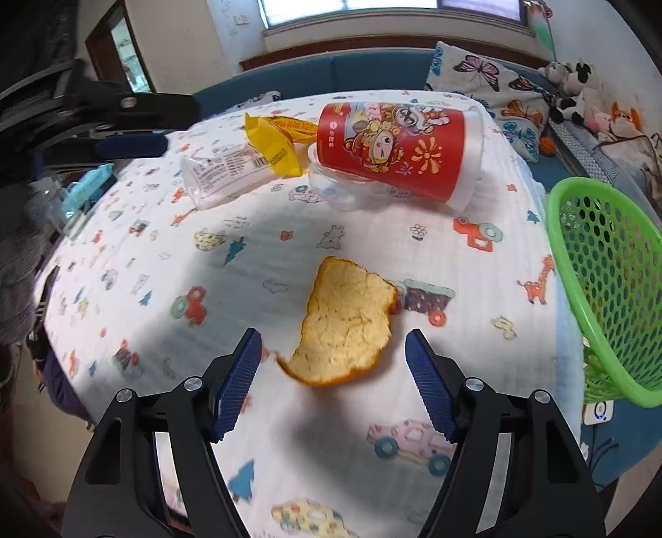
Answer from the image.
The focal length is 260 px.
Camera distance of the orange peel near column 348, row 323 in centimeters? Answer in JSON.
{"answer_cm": 14.2}
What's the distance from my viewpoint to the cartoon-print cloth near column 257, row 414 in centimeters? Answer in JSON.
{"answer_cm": 12.7}
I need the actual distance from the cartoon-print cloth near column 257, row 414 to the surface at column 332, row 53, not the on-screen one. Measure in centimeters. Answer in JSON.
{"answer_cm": 153.0}
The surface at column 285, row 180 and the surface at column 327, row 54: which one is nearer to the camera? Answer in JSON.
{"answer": "surface at column 285, row 180"}
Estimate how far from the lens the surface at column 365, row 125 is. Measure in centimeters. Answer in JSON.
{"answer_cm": 15.3}
